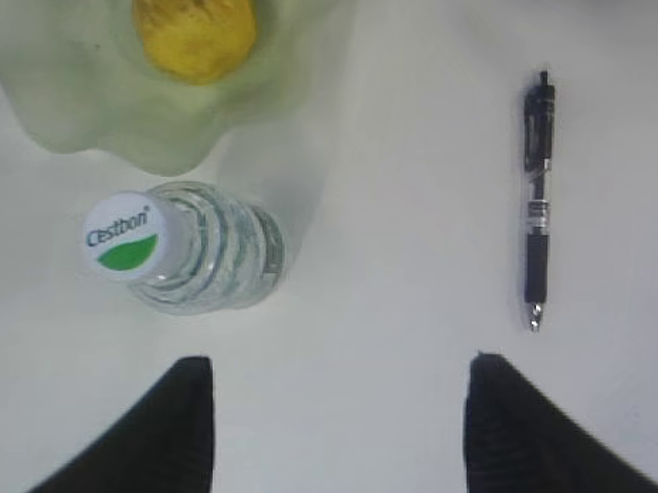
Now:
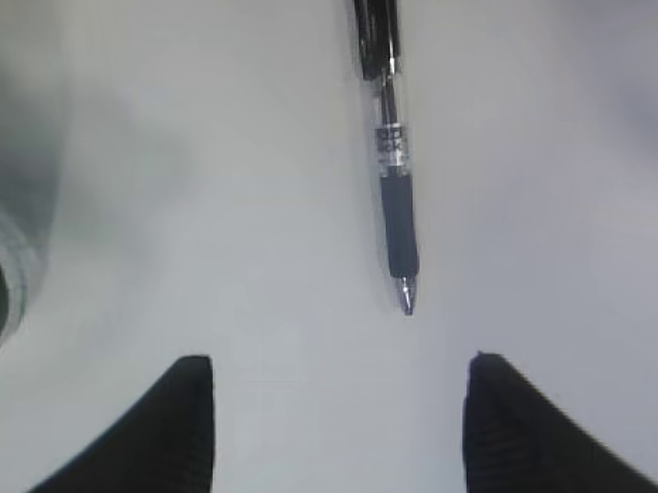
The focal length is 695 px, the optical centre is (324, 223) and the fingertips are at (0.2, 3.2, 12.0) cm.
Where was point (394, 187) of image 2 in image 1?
[536, 241]
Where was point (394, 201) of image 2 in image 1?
[535, 251]
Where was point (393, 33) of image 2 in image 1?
[549, 144]
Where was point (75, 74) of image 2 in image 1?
[341, 150]
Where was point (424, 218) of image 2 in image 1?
[553, 268]
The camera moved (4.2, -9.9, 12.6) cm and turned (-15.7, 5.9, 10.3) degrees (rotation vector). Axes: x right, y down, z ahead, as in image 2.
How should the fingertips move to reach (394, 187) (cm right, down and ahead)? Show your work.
In image 1: (536, 241)
Lens distortion: small
Corrected for the turn = (536, 241) rotated by (15.7, -5.9, -10.3) degrees = (449, 17)
Parallax in y = 17 - 187 = -170 px
Pixels from centre = 17 - 223 = -206 px
Depth = (focal length * move down - pixels from centre * move ahead) / parallax = (695 * (-9.9) - (-206) * 12.6) / (-170) = (-6880.5 - (-2595.6)) / (-170) = -4284.9 / (-170) = 25.2 cm
Right of the camera = (x - centre x) * depth / focal length = (394 - 324) * 25.2 / 695 = 2.5 cm
Down from the camera = (y - centre y) * depth / focal length = (187 - 223) * 25.2 / 695 = -1.3 cm
Offset = (right, down, depth) - fingertips = (2.5, -1.3, 25.2) - (0.2, 3.2, 12.0) = (2.3, -4.5, 13.2) cm
If I closed now, would that point be between the fingertips? no
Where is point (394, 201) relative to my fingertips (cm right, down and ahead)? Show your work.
In image 1: (535, 251)
Lens distortion: small
Corrected for the turn = (535, 251) rotated by (15.7, -5.9, -10.3) degrees = (449, 27)
Parallax in y = 27 - 201 = -174 px
Pixels from centre = 27 - 223 = -196 px
Depth = (focal length * move down - pixels from centre * move ahead) / parallax = (695 * (-9.9) - (-196) * 12.6) / (-174) = (-6880.5 - (-2469.6)) / (-174) = -4410.9 / (-174) = 25.3 cm
Right of the camera = (x - centre x) * depth / focal length = (394 - 324) * 25.3 / 695 = 2.5 cm
Down from the camera = (y - centre y) * depth / focal length = (201 - 223) * 25.3 / 695 = -0.8 cm
Offset = (right, down, depth) - fingertips = (2.5, -0.8, 25.3) - (0.2, 3.2, 12.0) = (2.3, -4.0, 13.3) cm
If I closed now, would that point be between the fingertips? no
